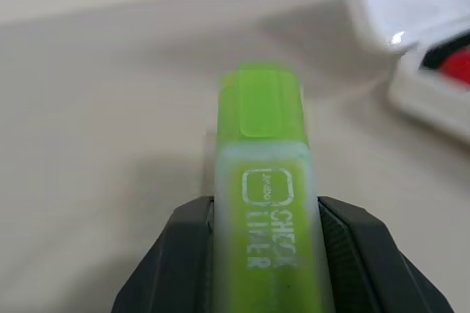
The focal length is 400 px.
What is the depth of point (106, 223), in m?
0.121
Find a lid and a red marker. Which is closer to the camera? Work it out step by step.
Lid: pixel (260, 102), depth ≈ 11.6 cm
Red marker: pixel (469, 64), depth ≈ 17.9 cm
Depths: 11.6 < 17.9
Answer: lid
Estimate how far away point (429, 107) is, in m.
0.163
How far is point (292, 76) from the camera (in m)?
0.126
